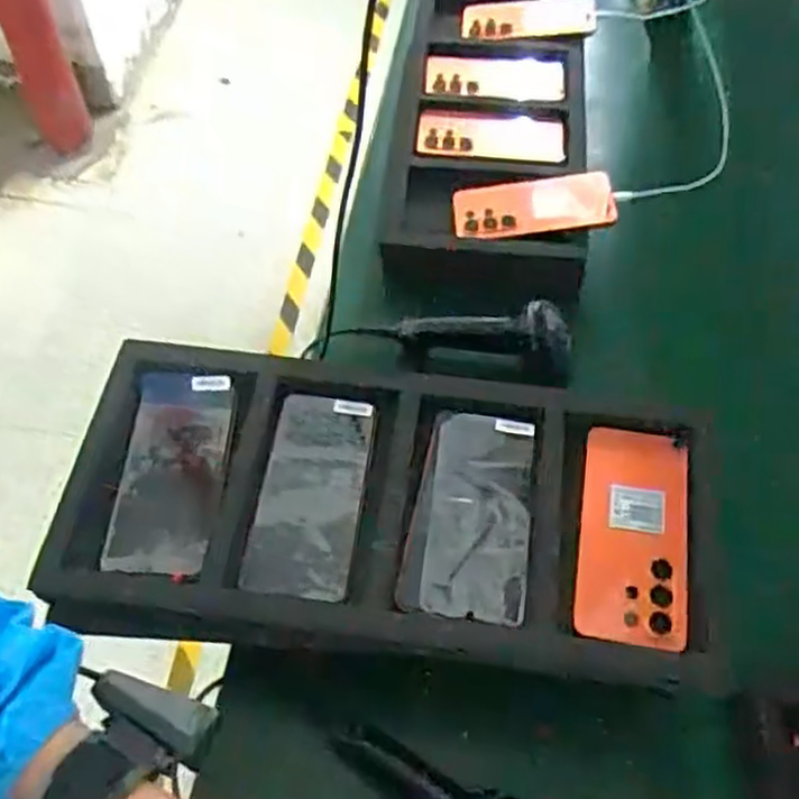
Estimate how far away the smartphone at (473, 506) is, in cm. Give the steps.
Edges: (486, 414), (457, 619)
True span parallel to the image plane ≈ 15.5 cm
Span in the image = sqrt((486 - 457)^2 + (619 - 414)^2) = 207 px
Focal length ≈ 820 px
Depth = focal length * true span / span in the image = 820 * 15.5 / 207 = 61.4 cm
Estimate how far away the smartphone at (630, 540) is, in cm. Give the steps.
Edges: (645, 432), (628, 645)
True span parallel to the image plane ≈ 15.9 cm
Span in the image = sqrt((645 - 628)^2 + (645 - 432)^2) = 214 px
Depth = focal length * true span / span in the image = 820 * 15.9 / 214 = 60.9 cm
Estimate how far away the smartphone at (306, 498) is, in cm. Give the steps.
Edges: (323, 396), (288, 595)
True span parallel to the image plane ≈ 15.5 cm
Span in the image = sqrt((323 - 288)^2 + (595 - 396)^2) = 202 px
Depth = focal length * true span / span in the image = 820 * 15.5 / 202 = 62.9 cm
